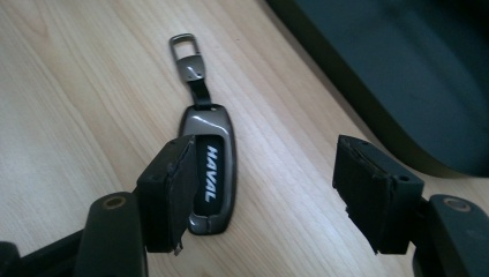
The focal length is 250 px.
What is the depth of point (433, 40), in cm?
22.6
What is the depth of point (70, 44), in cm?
19.2
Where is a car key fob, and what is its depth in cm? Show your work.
Position in the image: (205, 120)
Endpoints: (197, 46), (216, 233)
Apparent size = sqrt((216 - 197)^2 + (233 - 46)^2) = 188 px
Real size: about 14.2 cm
Depth = focal length * real size / apparent size = 250 * 14.2 / 188 = 18.9 cm
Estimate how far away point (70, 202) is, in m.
0.170
